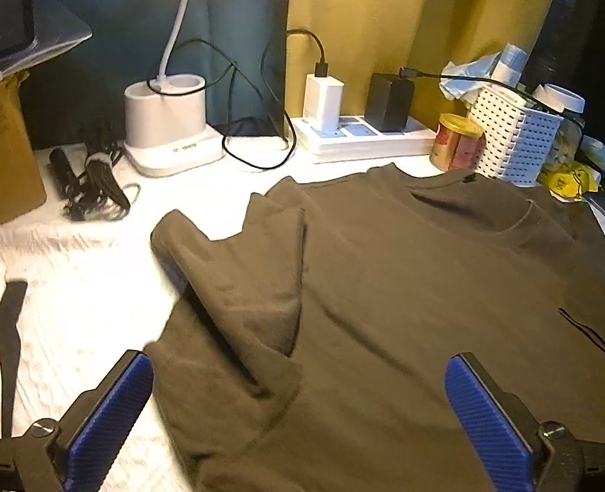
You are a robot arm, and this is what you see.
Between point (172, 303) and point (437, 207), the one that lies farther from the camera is point (437, 207).
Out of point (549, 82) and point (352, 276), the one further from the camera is point (549, 82).
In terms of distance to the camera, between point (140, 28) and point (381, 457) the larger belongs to point (140, 28).
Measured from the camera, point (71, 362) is 6.6 inches away.
